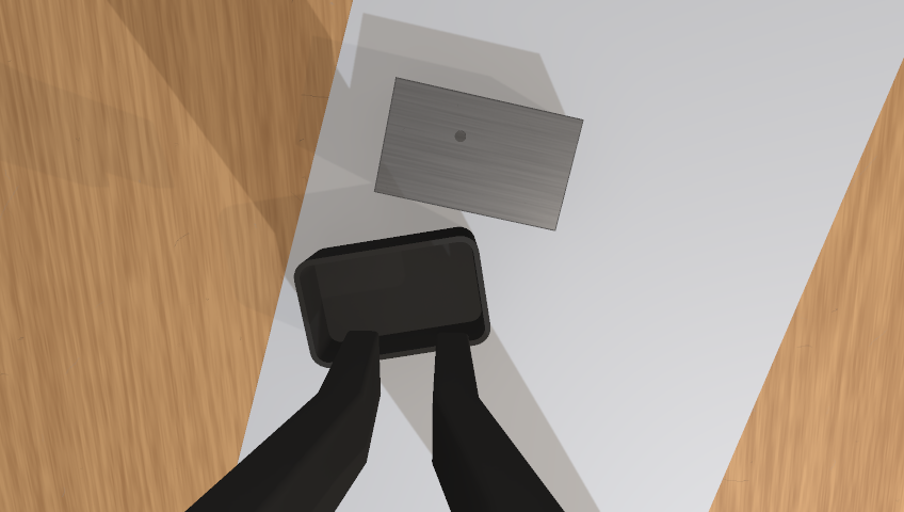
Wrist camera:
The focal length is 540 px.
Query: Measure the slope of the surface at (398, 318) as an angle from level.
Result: Approx. 0 degrees.
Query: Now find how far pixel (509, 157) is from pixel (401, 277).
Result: Approx. 73 millimeters.
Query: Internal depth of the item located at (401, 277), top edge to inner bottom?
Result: Approx. 25 millimeters.
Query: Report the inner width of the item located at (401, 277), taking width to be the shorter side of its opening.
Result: Approx. 41 millimeters.
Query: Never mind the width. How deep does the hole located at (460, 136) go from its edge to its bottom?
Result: Approx. 4 millimeters.
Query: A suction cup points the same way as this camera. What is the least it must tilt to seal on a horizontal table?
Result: Approx. 11 degrees.
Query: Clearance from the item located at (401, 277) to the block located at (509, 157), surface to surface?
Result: Approx. 9 millimeters.
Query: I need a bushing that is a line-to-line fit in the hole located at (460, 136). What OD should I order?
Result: Approx. 4 millimeters.
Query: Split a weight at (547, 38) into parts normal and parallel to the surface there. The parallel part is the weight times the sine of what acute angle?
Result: Approx. 0 degrees.
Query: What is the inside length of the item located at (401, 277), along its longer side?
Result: Approx. 69 millimeters.
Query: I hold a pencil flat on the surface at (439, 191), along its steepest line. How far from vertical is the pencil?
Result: Approx. 90 degrees.
